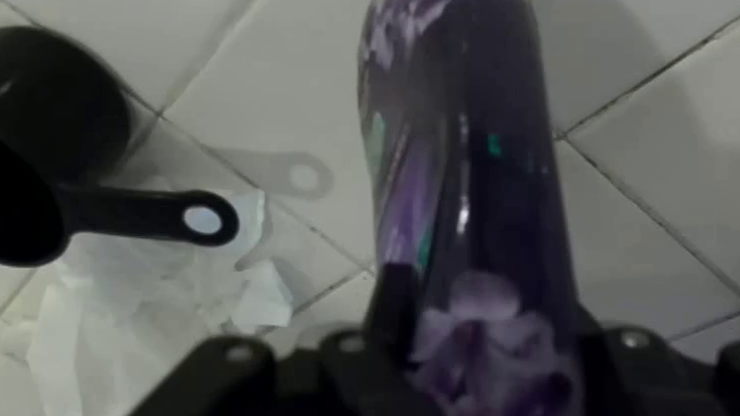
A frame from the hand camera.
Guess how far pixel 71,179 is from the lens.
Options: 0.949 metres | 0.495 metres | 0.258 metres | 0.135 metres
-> 0.258 metres
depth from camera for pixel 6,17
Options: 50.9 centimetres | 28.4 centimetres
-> 28.4 centimetres
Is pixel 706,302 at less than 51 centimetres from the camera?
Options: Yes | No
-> Yes
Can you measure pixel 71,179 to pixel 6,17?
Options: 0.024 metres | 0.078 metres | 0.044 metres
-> 0.078 metres
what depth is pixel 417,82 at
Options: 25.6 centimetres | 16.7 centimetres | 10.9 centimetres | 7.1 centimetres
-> 16.7 centimetres
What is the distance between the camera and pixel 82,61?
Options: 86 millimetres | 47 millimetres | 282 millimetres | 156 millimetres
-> 282 millimetres
